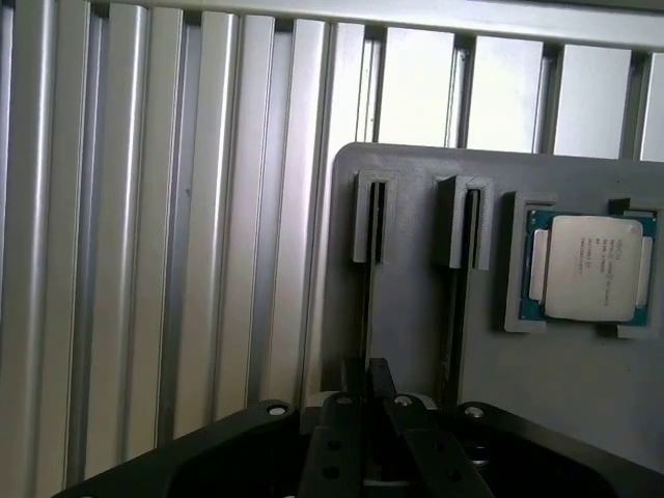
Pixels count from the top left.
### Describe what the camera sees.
A grey plate with slotted holders rests on a ribbed, silvery metal surface. A processor chip with a silver lid and green-blue edges sits in a holder on the right, and a dark gripper reaches in from the bottom.

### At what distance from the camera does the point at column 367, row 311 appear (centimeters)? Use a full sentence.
In this image, the depth of the point at column 367, row 311 is roughly 16.2 cm.

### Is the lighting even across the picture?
No, the metal surface is bright near the top right while the gripper at the bottom is very dark.

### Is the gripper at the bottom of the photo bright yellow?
No, it's black.

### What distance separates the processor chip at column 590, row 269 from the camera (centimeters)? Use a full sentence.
Measured from the camera, the processor chip at column 590, row 269 is 16.2 cm away.

